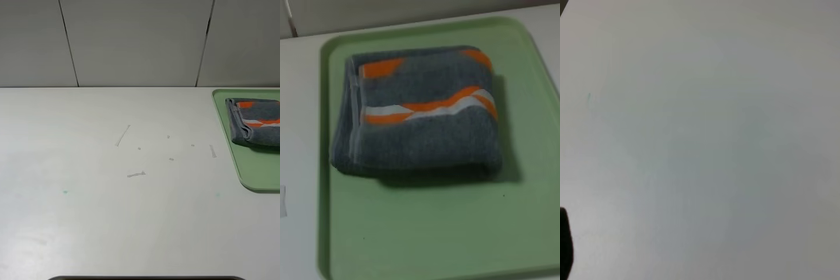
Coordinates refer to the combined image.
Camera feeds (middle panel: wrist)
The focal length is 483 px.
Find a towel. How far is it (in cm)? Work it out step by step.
Position in the image: (353, 107)
Edges: (340, 112), (496, 110)
Span in the image = sqrt((496 - 340)^2 + (112 - 110)^2) = 156 px
Actual span ≈ 16.4 cm
Distance = focal length * actual span / span in the image = 483 * 16.4 / 156 = 50.8 cm
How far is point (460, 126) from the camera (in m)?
0.46
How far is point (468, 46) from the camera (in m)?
0.54
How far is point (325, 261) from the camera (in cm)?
43.1
